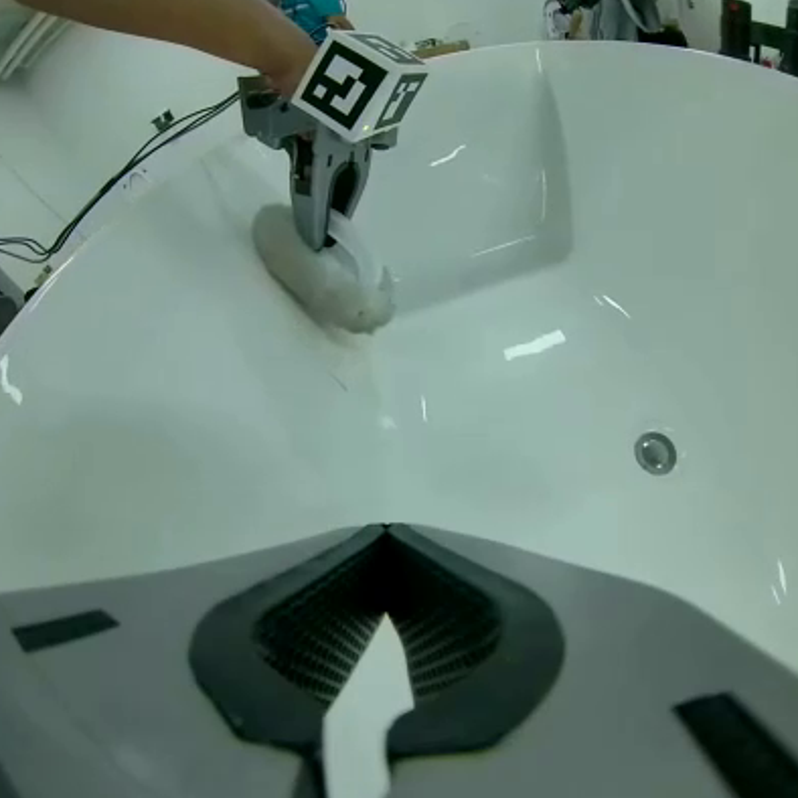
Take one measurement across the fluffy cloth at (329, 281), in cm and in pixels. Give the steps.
Real size ≈ 17.7 cm
Endpoints: (252, 232), (389, 319)
Size in the image = sqrt((389 - 252)^2 + (319 - 232)^2) = 162 px
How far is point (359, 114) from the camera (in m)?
0.182
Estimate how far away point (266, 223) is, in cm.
29.5
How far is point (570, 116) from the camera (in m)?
0.478
